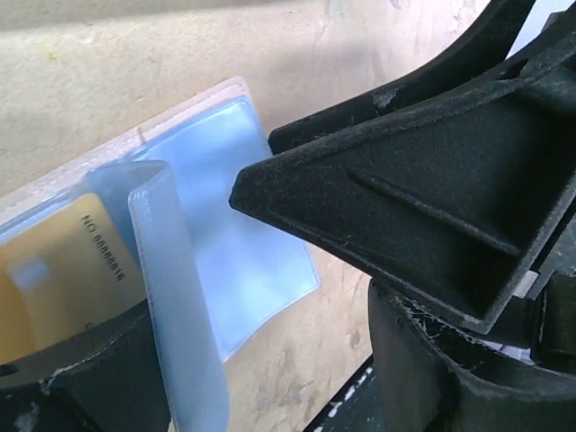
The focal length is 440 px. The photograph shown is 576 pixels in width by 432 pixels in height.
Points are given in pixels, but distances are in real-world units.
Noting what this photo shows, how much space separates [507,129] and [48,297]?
135 millimetres

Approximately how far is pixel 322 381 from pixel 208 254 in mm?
136

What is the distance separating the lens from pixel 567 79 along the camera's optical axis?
97 millimetres

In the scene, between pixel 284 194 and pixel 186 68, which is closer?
pixel 284 194

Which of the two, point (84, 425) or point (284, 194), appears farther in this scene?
point (284, 194)

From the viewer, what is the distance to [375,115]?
7.04 inches

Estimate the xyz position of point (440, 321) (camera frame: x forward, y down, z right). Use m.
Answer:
(0.102, 0.025, 0.036)

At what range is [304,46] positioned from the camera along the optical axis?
228 millimetres

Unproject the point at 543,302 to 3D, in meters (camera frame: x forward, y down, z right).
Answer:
(0.371, 0.075, 0.223)

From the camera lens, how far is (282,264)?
19.8 centimetres

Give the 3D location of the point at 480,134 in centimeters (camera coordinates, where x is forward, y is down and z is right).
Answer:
(11.0, -2.1, 4.9)

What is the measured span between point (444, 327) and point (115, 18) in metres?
0.141

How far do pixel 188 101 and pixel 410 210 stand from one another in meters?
0.101

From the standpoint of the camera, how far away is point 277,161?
12.2 cm

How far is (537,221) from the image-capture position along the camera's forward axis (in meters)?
0.106

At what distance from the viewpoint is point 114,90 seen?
15.0 cm

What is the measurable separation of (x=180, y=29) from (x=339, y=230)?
104mm

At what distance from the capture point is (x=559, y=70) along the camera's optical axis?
0.320ft

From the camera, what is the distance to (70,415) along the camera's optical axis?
69 mm

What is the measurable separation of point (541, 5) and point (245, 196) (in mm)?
606

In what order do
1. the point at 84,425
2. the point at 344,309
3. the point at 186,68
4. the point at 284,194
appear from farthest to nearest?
the point at 344,309
the point at 186,68
the point at 284,194
the point at 84,425

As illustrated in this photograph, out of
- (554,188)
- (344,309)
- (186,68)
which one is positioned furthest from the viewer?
(344,309)
